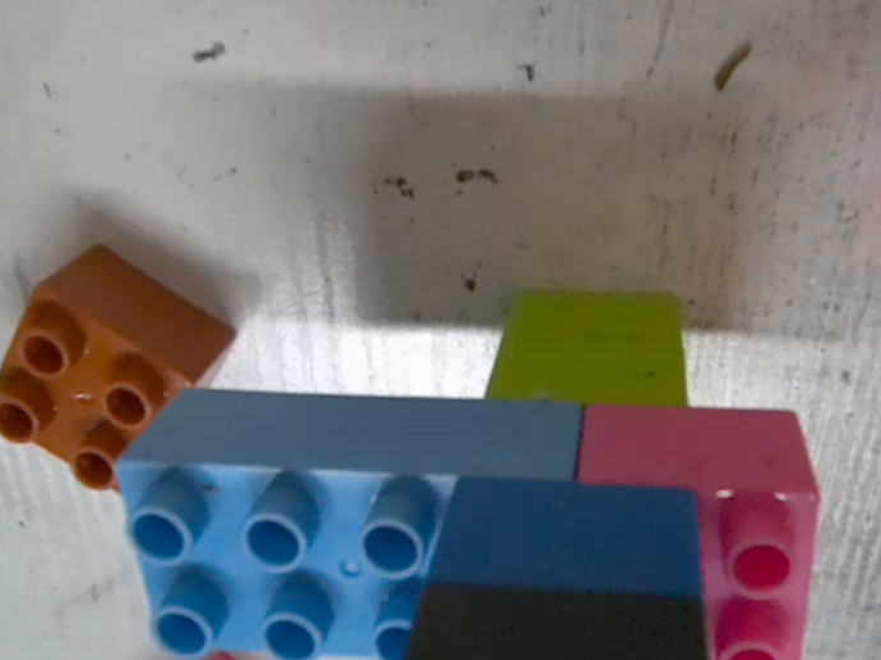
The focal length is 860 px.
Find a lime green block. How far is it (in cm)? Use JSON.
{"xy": [588, 346], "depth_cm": 15.1}
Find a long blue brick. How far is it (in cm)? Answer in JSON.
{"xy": [280, 491], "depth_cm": 11.7}
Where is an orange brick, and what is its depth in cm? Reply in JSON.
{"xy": [109, 346], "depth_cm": 15.8}
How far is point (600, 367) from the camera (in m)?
0.146
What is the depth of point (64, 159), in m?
0.163
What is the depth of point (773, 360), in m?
0.170
